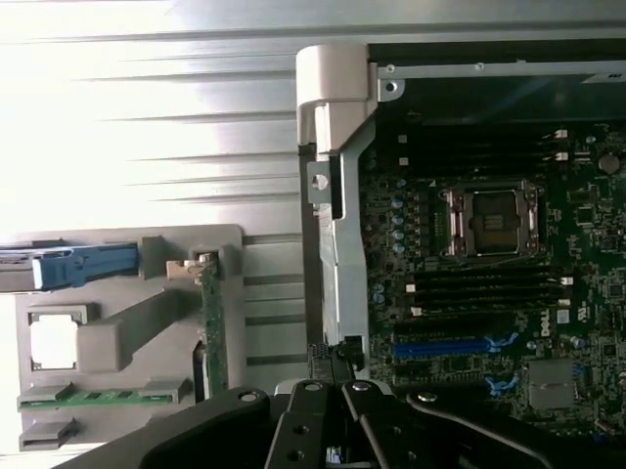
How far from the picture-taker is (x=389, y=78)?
208 mm

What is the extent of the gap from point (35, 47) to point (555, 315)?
1.846 feet

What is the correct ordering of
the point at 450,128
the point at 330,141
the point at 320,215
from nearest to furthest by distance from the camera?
1. the point at 330,141
2. the point at 320,215
3. the point at 450,128

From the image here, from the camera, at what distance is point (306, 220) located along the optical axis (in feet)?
1.176

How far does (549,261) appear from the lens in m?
0.366

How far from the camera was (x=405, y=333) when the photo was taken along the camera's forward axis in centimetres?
36.1

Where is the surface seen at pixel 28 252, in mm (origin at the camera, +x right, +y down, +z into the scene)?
(-165, 8, 222)

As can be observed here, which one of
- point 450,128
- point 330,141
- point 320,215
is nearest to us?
point 330,141

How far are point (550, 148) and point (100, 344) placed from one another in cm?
39.9

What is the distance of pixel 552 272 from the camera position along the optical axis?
1.192 feet

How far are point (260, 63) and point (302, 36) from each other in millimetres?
48

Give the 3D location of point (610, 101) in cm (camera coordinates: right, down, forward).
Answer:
(23.9, -11.0, 30.5)

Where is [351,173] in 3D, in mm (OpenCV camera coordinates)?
(23, -38, 223)

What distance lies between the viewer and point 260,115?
1.218ft

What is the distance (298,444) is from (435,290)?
0.305 m

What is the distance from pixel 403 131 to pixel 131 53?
10.61 inches

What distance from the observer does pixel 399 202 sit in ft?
1.154

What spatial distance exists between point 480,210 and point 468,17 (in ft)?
0.621

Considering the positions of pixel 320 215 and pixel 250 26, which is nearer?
pixel 320 215

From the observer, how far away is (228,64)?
1.209ft

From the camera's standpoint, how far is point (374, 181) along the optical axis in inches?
14.10

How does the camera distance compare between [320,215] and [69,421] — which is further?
[69,421]

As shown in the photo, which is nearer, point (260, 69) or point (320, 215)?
point (320, 215)
